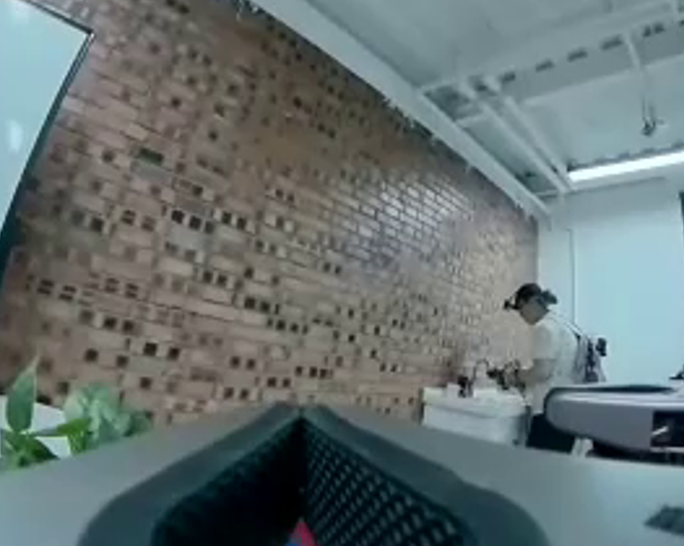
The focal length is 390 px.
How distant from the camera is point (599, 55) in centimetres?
260.9

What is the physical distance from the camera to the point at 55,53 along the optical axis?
941 millimetres

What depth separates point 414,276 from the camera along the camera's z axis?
286.5 centimetres

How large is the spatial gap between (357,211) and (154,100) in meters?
1.370

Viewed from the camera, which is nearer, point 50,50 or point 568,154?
point 50,50

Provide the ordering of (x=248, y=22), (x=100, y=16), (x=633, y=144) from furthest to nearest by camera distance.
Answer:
1. (x=633, y=144)
2. (x=248, y=22)
3. (x=100, y=16)

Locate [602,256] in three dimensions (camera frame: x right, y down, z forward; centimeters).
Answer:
(306.0, -11.0, 431.2)

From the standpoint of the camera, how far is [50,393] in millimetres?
1275

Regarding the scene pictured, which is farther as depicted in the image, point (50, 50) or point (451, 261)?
point (451, 261)

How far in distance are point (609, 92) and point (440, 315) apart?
249.4 cm

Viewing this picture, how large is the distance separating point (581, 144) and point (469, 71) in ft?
7.044

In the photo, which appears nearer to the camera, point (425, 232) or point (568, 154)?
point (425, 232)

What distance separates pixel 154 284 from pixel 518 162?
4.358m

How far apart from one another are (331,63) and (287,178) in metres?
0.921

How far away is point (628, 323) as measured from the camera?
399.4cm

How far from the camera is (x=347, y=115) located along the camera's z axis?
241.0 cm

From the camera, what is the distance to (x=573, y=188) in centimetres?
444.7

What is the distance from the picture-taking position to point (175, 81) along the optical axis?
1.592 meters

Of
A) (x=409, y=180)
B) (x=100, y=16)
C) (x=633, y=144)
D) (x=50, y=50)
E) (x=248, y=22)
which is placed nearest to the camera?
(x=50, y=50)

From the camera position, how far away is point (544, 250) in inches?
186.67

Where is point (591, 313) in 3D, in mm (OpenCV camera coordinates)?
(2854, 532, 4269)

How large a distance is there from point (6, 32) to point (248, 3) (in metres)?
1.433

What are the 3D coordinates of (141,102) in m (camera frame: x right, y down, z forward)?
(-0.877, -0.733, 1.483)
